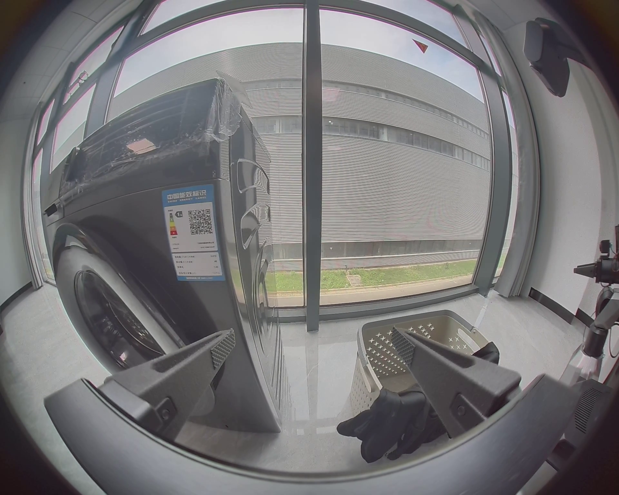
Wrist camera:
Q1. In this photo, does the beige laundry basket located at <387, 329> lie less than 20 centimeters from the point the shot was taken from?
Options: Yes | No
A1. No

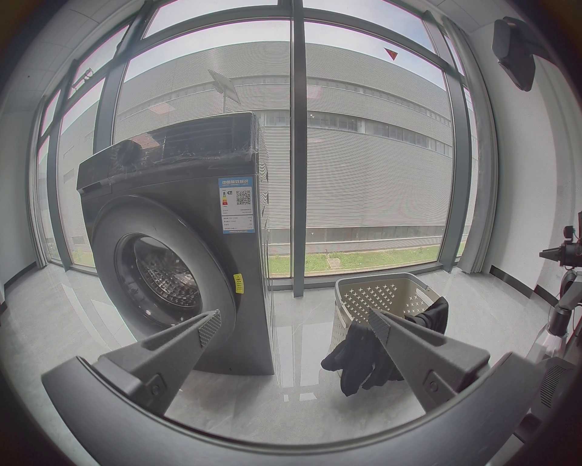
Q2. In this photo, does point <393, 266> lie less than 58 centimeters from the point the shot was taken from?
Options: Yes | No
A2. No

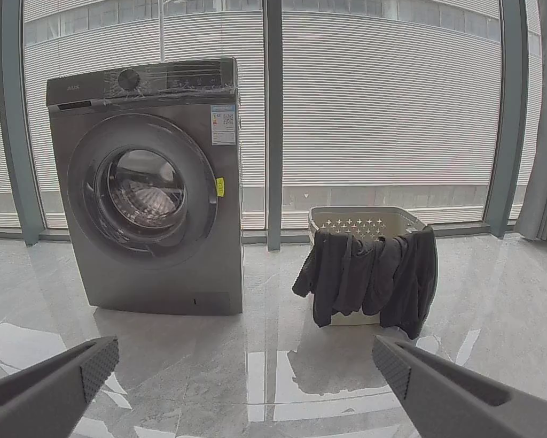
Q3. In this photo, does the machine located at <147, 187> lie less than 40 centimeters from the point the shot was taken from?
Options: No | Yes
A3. No

